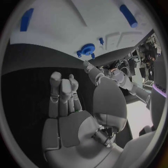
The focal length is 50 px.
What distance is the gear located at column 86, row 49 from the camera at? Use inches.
The depth is 6.6 in.
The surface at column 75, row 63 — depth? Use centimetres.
Depth: 35.6 cm.
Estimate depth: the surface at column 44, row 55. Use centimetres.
The camera is 13.5 cm from the surface at column 44, row 55.
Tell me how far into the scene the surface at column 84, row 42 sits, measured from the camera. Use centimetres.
Somewhere near 14.7 cm.
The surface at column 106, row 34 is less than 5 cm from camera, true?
nope
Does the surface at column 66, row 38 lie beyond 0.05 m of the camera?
yep
